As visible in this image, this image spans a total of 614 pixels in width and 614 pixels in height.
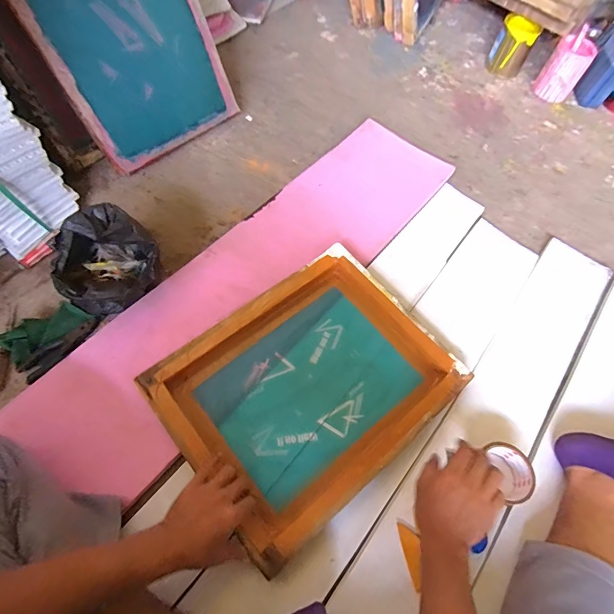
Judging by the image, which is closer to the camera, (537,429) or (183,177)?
(537,429)

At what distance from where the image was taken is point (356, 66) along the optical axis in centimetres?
110.0

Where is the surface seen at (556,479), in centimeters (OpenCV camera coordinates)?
(40.9, 28.2, 61.6)

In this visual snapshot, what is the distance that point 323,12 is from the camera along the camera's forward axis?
1.201 m

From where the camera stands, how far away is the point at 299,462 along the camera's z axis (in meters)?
0.620

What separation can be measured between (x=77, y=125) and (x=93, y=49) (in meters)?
0.152

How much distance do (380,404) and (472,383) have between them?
186 millimetres

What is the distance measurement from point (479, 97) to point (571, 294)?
65.3cm

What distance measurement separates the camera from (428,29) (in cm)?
121.2

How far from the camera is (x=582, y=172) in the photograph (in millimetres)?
988

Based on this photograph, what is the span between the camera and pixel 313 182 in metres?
0.891

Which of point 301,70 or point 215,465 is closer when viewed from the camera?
point 215,465

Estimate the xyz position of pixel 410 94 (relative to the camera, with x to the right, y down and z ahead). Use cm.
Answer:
(29.3, -59.9, 106.0)

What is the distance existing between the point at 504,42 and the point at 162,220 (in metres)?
1.075

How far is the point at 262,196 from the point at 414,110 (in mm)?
514

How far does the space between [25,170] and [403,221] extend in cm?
75.1

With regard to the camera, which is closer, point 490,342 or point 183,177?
point 490,342

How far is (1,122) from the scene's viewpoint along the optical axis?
609 millimetres

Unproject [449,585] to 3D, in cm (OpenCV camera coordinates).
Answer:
(15.9, 31.1, 41.9)

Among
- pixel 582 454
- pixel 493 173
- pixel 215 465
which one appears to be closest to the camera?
pixel 215 465

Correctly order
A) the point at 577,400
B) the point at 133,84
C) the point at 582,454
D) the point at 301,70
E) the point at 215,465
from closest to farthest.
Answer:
1. the point at 215,465
2. the point at 582,454
3. the point at 577,400
4. the point at 133,84
5. the point at 301,70

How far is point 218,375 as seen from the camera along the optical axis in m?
0.667

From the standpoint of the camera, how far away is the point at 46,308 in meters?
0.705
